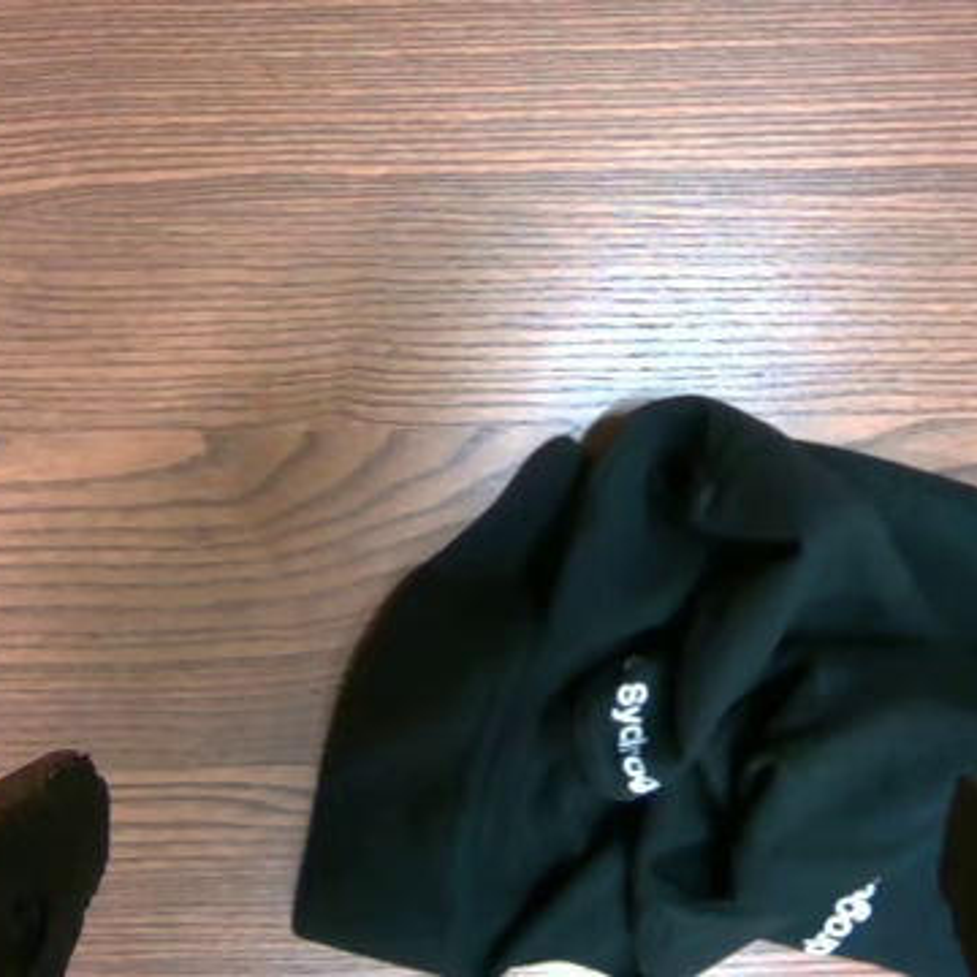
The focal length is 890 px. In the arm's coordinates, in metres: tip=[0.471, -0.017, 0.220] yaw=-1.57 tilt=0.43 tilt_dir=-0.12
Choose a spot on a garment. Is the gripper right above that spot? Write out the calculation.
Garment: at (747, 628)
Spot straight below the gripper: (491, 567)
Offset right in the image ≈ 0.079 m
Offset up in the image ≈ -0.013 m
Image right, in the arm's axes = (cos(yaw), sin(yaw)) = (cos(-1.57), sin(-1.57)) = (0.001, -1.000)
Image up, in the arm's axes = (-sin(yaw), cos(yaw)) = (1.000, 0.001)
Move = offset right · image right + offset up · image up = 0.079 · (0.001, -1.000) + (-0.013) · (1.000, 0.001) = (-0.013, -0.079) m
Goal = tip + move = (0.471, -0.017) + (-0.013, -0.079) = (0.458, -0.096) m
Distance to move = √((-0.013)² + (-0.079)²) = 0.080 m
Lined up (within 0.02 m)? 0.080 ≥ 0.02, so no
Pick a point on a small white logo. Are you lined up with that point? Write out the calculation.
Small white logo: at (856, 907)
Spot straight below the gripper: (491, 567)
Offset right in the image ≈ 0.132 m
Offset up in the image ≈ -0.121 m
Image right, in the arm's axes = (cos(yaw), sin(yaw)) = (cos(-1.57), sin(-1.57)) = (0.001, -1.000)
Image up, in the arm's axes = (-sin(yaw), cos(yaw)) = (1.000, 0.001)
Move = offset right · image right + offset up · image up = 0.132 · (0.001, -1.000) + (-0.121) · (1.000, 0.001) = (-0.121, -0.132) m
Goal = tip + move = (0.471, -0.017) + (-0.121, -0.132) = (0.350, -0.149) m
Distance to move = √((-0.121)² + (-0.132)²) = 0.179 m
Lined up (within 0.02 m)? 0.179 ≥ 0.02, so no
